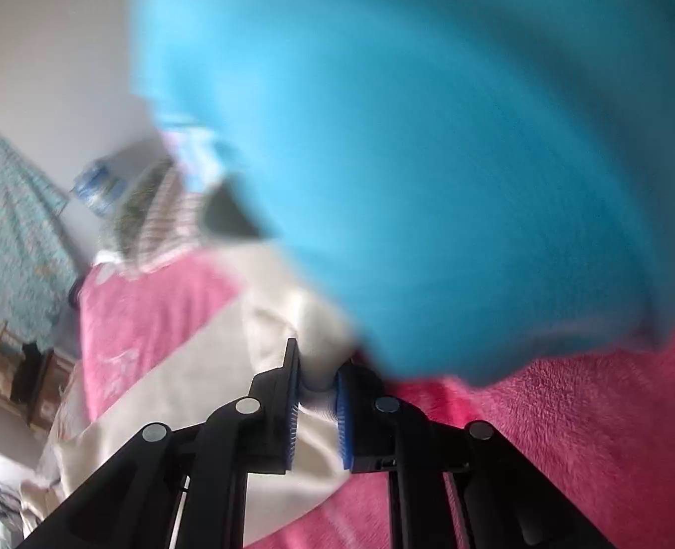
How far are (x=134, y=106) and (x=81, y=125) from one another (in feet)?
1.184

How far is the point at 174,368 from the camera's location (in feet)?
0.685

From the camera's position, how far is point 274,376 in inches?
3.50

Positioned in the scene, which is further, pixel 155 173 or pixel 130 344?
pixel 155 173

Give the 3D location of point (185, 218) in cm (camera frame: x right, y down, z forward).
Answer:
(-19.6, -7.3, 35.9)

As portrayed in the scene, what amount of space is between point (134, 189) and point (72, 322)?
5.059 feet

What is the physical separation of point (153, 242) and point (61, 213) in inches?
63.69

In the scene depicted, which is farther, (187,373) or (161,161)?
(161,161)

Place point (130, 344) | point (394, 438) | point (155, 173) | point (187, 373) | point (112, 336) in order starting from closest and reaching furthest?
point (394, 438) → point (187, 373) → point (130, 344) → point (112, 336) → point (155, 173)

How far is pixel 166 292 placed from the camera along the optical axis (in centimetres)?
29.5

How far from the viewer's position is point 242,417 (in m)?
0.069

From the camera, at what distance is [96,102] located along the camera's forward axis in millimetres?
1169

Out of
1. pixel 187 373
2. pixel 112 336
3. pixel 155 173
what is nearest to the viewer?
pixel 187 373

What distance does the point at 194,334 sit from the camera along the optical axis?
0.737 ft

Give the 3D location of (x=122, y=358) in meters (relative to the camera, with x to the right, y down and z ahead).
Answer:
(-0.222, 0.089, 0.255)

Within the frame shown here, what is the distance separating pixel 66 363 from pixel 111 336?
1.226m

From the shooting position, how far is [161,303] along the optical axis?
0.937 ft

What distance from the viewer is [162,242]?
0.358 m

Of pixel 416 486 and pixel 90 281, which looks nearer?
pixel 416 486

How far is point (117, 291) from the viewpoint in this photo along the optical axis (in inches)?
14.45

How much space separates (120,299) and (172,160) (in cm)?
27.6

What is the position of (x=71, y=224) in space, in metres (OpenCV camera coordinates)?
(-1.544, -0.296, 1.274)
